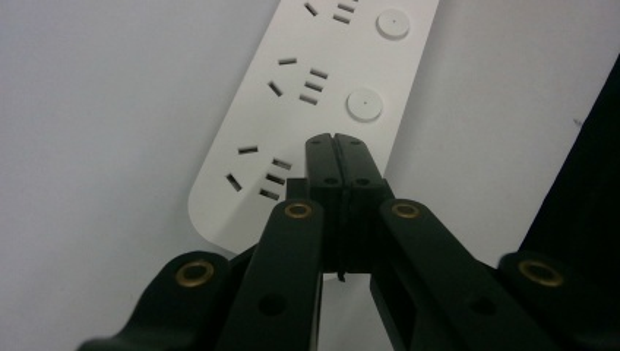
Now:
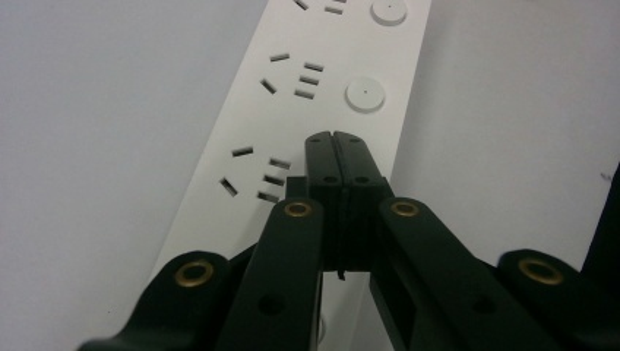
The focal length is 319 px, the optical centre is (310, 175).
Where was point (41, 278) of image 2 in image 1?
[95, 165]
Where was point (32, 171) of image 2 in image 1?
[82, 74]
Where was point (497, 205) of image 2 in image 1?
[489, 137]
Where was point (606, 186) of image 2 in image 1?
[576, 131]
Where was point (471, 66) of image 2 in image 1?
[478, 20]
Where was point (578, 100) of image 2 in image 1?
[564, 58]
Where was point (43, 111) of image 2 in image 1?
[90, 21]
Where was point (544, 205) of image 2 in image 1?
[526, 140]
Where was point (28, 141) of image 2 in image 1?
[77, 46]
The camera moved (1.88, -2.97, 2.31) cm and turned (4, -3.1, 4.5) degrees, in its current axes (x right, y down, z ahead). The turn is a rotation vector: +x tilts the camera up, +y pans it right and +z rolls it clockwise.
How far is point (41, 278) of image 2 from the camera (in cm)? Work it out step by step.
Match in image 1: (95, 165)
Lens distortion: small
With the camera's turn undone = (95, 165) rotated by (-4, 3.1, -4.5) degrees = (120, 203)
Shift in x = 120 − 41 = 79 px
Pixels from centre = 120 − 310 = -190 px
Depth = (focal length × move right − pixels from centre × move ahead) / shift = (319 × 1.88 − (-190) × 2.31) / 79 = (599.72 − (-438.9)) / 79 = 1038.62 / 79 = 13.1 cm
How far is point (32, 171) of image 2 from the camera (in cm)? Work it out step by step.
Match in image 1: (82, 74)
Lens distortion: small
With the camera's turn undone = (82, 74) rotated by (-4, 3.1, -4.5) degrees = (105, 118)
Shift in x = 105 − 32 = 73 px
Pixels from centre = 105 − 310 = -205 px
Depth = (focal length × move right − pixels from centre × move ahead) / shift = (319 × 1.88 − (-205) × 2.31) / 73 = (599.72 − (-473.55)) / 73 = 1073.27 / 73 = 14.7 cm
